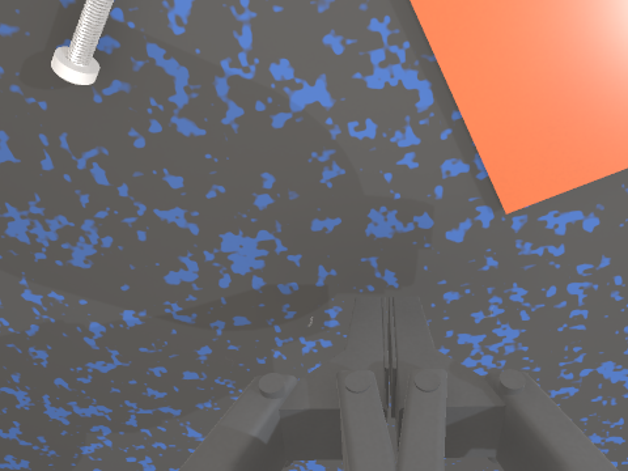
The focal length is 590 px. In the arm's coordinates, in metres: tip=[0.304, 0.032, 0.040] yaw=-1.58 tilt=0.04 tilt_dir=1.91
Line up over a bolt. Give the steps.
Bolt: at (83, 46)
Spot straight below the gripper: (387, 280)
Error right in the picture: about -0.055 m
Error up in the picture: about 0.059 m
Picture right, in the arm's axes = (cos(yaw), sin(yaw)) = (cos(-1.58), sin(-1.58)) = (-0.009, -1.000)
Picture up, in the arm's axes = (-sin(yaw), cos(yaw)) = (1.000, -0.009)
Move = error right * picture right + error up * picture up = -0.055 * (-0.009, -1.000) + 0.059 * (1.000, -0.009) = (0.059, 0.054) m
Target = tip + move = (0.304, 0.032) + (0.059, 0.054) = (0.363, 0.086) m
Length of the move = sqrt(0.059^2 + 0.054^2) = 0.080 m
Lined up already (within 0.02 m)? 0.080 >= 0.02, so no
